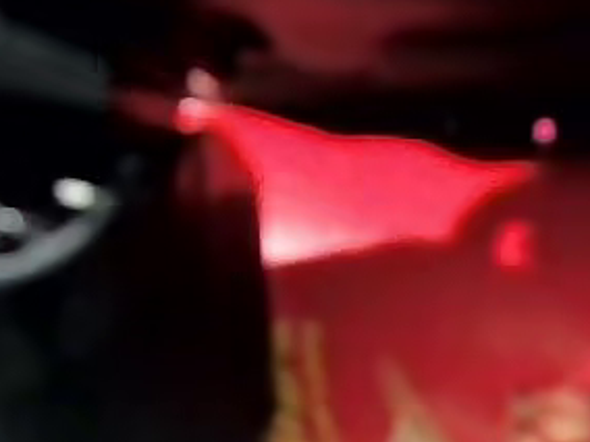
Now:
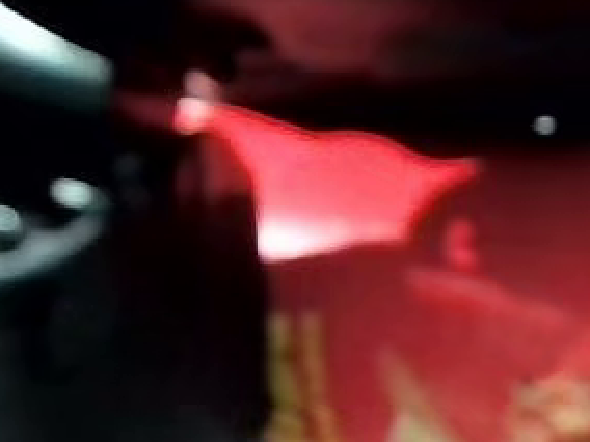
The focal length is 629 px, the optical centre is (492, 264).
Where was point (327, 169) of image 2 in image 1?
moved
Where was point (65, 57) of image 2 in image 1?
moved
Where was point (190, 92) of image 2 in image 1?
on the gripper
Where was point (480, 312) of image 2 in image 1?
moved
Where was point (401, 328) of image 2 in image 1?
moved
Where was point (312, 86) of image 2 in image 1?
on the gripper
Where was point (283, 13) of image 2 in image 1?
on the gripper
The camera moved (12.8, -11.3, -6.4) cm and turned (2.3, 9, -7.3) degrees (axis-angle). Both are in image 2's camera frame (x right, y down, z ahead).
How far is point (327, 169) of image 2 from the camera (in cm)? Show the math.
Same point in image 1: it moved, so can't triangulate
Depth by eye ≈ 9.0 cm
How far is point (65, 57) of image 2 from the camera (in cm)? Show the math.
Same point in image 1: it moved, so can't triangulate
Depth by eye ≈ 5.6 cm
